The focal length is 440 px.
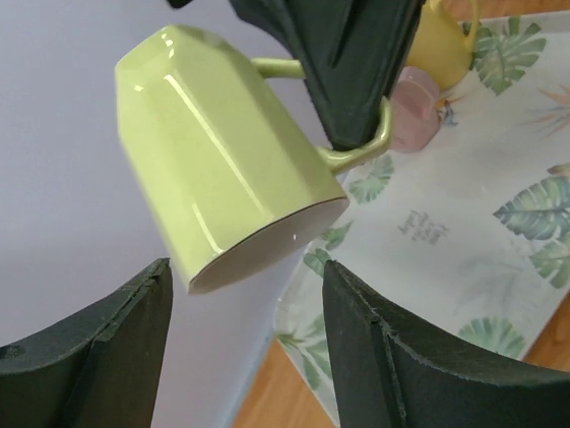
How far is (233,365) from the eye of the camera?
62.6cm

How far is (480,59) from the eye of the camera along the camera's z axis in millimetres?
504

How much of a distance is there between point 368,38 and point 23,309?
0.492 metres

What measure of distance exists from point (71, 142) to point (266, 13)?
0.347 metres

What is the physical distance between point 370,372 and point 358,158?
4.56 inches

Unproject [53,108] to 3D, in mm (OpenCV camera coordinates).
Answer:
(-258, -118, 470)

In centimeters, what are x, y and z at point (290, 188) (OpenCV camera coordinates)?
(0.2, -1.0, 16.8)

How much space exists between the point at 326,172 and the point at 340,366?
0.088 meters

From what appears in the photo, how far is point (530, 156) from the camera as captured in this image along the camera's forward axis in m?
0.404

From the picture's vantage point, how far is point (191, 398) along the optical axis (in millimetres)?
606

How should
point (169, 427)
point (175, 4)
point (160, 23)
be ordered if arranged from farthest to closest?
point (169, 427), point (160, 23), point (175, 4)

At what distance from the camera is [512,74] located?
459 millimetres

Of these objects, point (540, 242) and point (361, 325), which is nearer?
point (361, 325)

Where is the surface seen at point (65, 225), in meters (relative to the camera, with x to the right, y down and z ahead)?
(-0.258, 0.013, 0.496)

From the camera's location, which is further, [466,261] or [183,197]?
[466,261]

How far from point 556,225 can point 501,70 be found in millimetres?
192

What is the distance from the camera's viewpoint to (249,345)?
24.90 inches

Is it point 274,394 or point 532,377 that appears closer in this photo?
point 532,377

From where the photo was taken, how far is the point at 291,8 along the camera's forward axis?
0.200 m

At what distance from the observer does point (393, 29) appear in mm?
187

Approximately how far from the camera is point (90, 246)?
20.19 inches

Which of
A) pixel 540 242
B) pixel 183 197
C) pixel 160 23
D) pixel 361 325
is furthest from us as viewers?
pixel 160 23

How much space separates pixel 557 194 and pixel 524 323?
10.9cm
